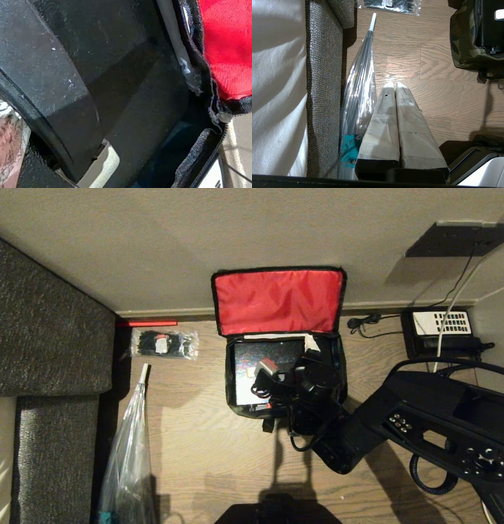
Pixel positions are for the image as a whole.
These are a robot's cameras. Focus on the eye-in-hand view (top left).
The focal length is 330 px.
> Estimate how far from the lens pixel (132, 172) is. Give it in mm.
~207mm.
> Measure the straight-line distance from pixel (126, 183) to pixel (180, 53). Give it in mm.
~88mm.
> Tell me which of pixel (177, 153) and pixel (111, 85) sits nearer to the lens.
Pixel (111, 85).
